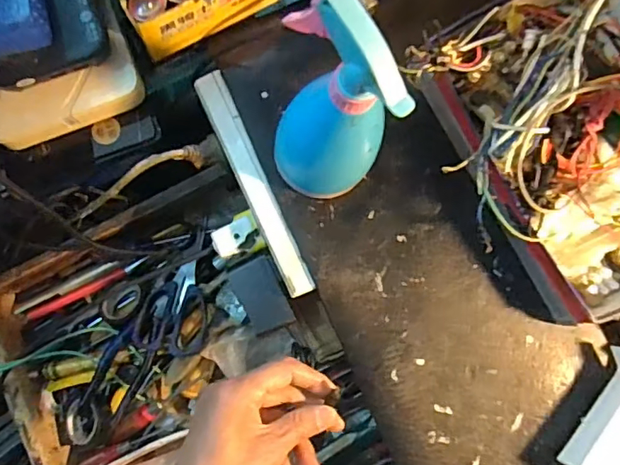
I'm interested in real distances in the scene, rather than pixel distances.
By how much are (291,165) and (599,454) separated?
0.338 metres

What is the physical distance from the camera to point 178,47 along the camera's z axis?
471mm

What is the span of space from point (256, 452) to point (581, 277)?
1.013ft

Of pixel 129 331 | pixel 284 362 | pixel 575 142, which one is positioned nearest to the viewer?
pixel 284 362

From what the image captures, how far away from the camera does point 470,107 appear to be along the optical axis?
17.70 inches

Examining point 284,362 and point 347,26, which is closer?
point 347,26

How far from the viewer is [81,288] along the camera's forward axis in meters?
0.628

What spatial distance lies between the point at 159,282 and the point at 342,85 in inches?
14.39

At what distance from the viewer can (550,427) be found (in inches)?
18.28

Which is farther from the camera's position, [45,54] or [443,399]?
[443,399]

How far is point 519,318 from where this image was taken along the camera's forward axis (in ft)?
1.559

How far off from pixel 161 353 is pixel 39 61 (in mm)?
330

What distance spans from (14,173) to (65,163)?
46mm

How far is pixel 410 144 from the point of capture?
480 millimetres

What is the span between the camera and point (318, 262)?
18.21 inches

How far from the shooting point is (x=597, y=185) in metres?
0.446

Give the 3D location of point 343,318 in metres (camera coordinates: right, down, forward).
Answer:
(0.027, 0.076, 0.463)

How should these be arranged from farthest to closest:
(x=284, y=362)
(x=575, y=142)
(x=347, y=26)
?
(x=575, y=142)
(x=284, y=362)
(x=347, y=26)

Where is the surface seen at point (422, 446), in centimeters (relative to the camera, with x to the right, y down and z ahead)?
(9.3, 18.4, 45.5)

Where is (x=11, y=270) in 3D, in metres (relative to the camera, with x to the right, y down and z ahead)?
(-0.353, 0.045, 0.585)

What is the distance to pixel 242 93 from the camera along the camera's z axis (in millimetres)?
481

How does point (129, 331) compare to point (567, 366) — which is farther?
point (129, 331)

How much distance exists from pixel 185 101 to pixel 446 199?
28.4cm
